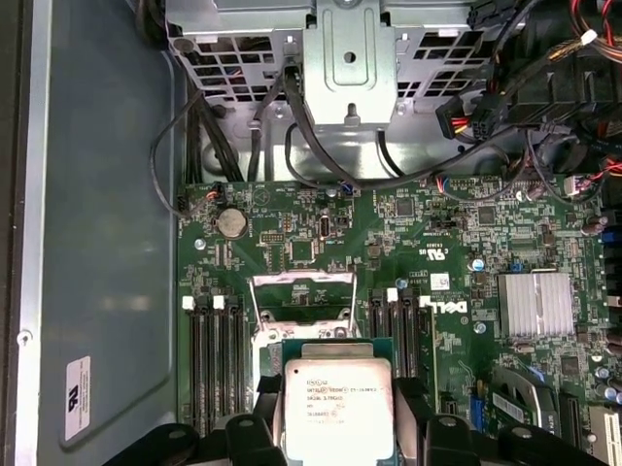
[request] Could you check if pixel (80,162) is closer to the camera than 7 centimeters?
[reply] Nope.
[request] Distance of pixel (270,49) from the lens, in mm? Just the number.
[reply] 220
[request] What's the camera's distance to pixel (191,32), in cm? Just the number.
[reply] 20
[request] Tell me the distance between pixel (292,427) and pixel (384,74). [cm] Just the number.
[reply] 17
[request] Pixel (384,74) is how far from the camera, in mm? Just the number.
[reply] 198
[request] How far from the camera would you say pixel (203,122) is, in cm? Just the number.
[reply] 29
